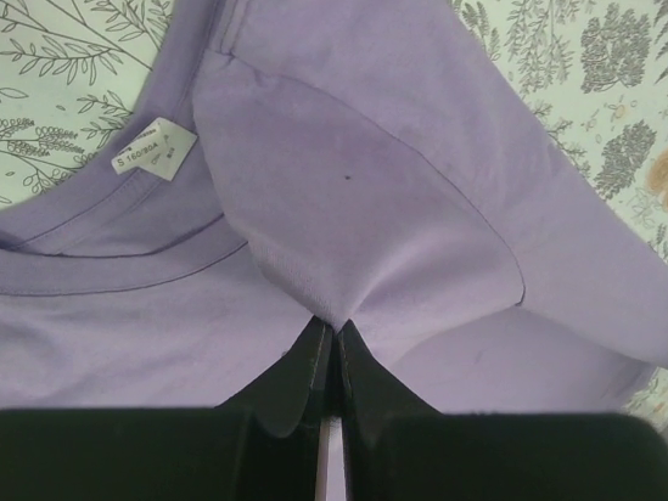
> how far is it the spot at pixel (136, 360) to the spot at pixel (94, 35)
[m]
around 0.164 metres
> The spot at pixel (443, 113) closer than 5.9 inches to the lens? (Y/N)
N
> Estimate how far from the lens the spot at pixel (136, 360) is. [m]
around 0.262 metres
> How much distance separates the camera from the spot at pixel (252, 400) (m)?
around 0.080 metres
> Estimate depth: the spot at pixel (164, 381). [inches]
around 10.9 inches
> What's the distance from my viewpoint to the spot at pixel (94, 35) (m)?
around 0.187 metres
